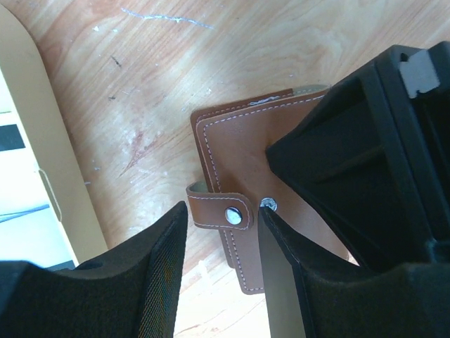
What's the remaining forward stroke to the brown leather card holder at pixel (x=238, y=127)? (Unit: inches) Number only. 1.2
